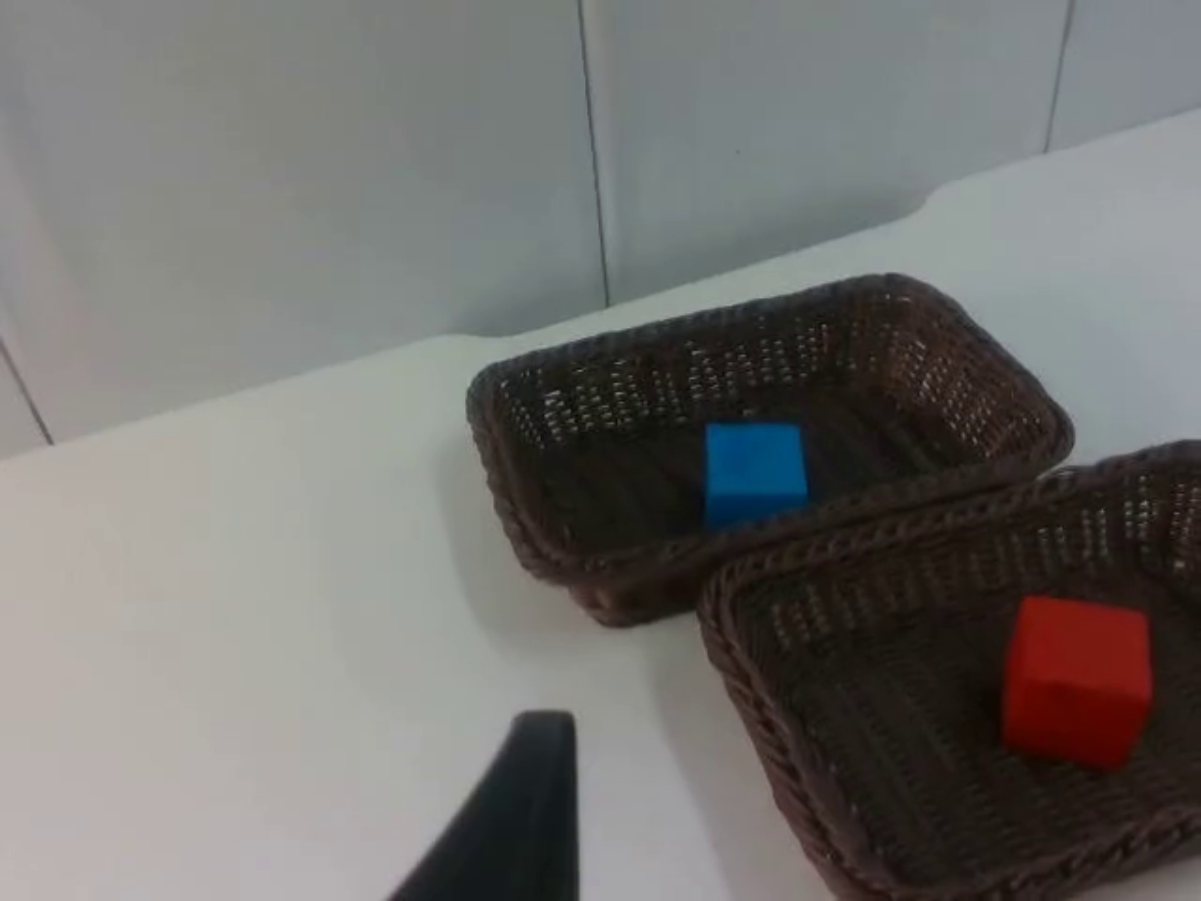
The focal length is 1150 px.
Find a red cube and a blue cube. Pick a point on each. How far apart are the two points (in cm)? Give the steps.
Red cube: at (1072, 682), depth ≈ 47.2 cm
Blue cube: at (757, 472), depth ≈ 58.1 cm
Difference in the image plane ≈ 14.2 cm
Depth difference = 58.1 − 47.2 = 10.9 cm
Straight-line distance = √(difference in the image plane² + depth difference²) = √(14.2² + 10.9²) = 17.9 cm
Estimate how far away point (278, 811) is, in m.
0.523
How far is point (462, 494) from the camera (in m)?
0.687
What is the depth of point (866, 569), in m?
0.547
